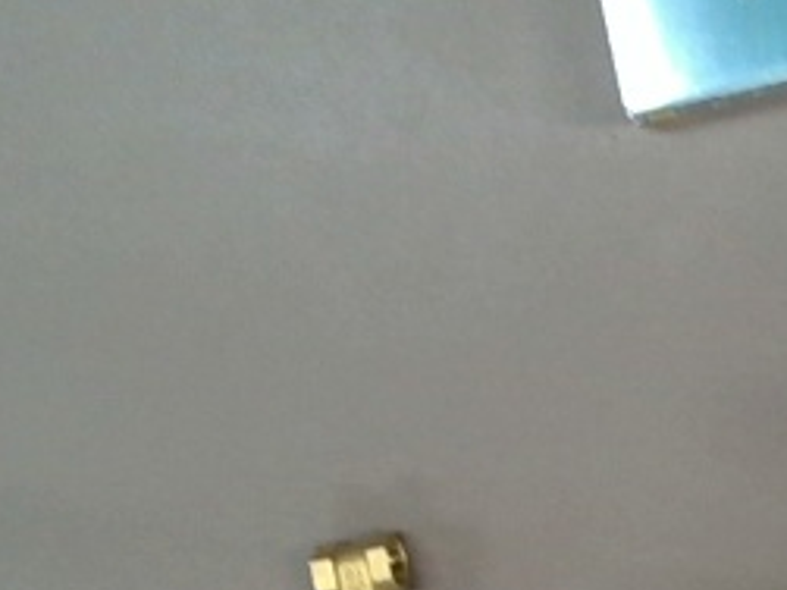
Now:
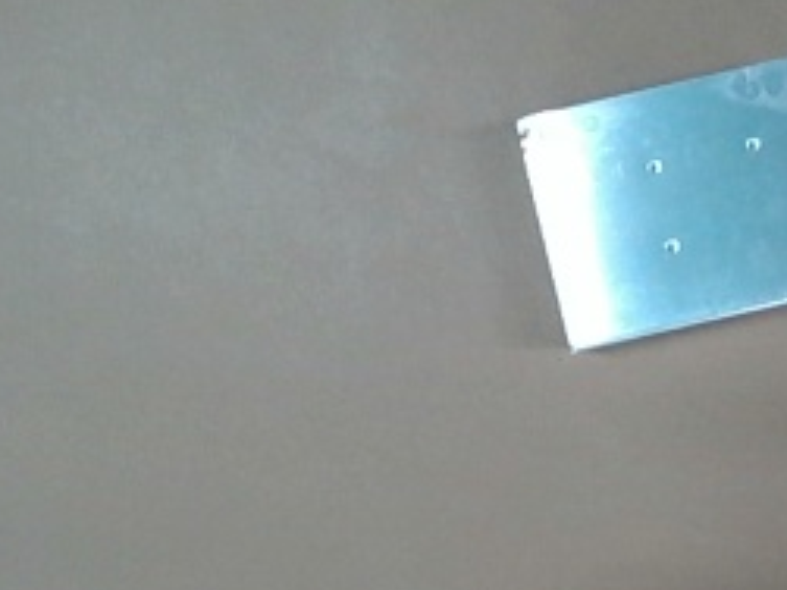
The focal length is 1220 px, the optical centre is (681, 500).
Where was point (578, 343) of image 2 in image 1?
[635, 106]
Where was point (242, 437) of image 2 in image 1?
[257, 224]
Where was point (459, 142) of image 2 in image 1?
out of view
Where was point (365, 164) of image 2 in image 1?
out of view
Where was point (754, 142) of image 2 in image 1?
out of view
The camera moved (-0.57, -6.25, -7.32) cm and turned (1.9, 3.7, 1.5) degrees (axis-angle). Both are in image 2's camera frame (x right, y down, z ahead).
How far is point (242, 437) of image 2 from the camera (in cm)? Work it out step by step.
Same point in image 1: (257, 224)
Lens distortion: small
With the camera's turn undone = (257, 224) rotated by (-1.9, -3.7, -1.5) degrees = (163, 272)
Shift in y = 272 - 437 = -165 px
Pixels from centre = 272 - 500 = -228 px
Depth = (focal length * move down - pixels from centre * move ahead) / shift = (1220 * (-6.25) - (-228) * (-7.32)) / (-165) = (-7625 - 1668.96) / (-165) = -9293.96 / (-165) = 56.3 cm
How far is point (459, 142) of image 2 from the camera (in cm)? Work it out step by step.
Same point in image 1: out of view, so can't triangulate
Depth by eye ≈ 54.0 cm
